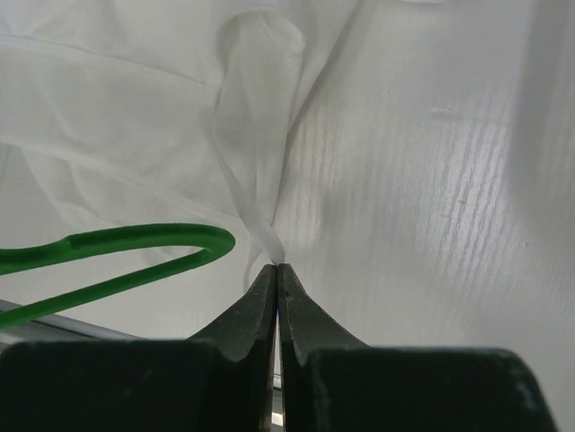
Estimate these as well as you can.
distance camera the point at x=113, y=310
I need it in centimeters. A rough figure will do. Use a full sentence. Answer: The distance from the camera to the point at x=113, y=310 is 26 centimeters.
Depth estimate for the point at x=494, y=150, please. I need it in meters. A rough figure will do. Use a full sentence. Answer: The distance from the camera to the point at x=494, y=150 is 0.18 meters.
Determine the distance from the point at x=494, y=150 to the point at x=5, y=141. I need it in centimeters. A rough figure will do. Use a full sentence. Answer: The point at x=494, y=150 and the point at x=5, y=141 are 30 centimeters apart.
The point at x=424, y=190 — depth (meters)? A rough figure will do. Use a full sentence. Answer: The point at x=424, y=190 lies at roughly 0.19 meters from the camera.
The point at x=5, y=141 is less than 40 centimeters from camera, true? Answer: Yes
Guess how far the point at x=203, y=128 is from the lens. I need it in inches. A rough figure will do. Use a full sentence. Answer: The camera is separated from the point at x=203, y=128 by 8 inches.
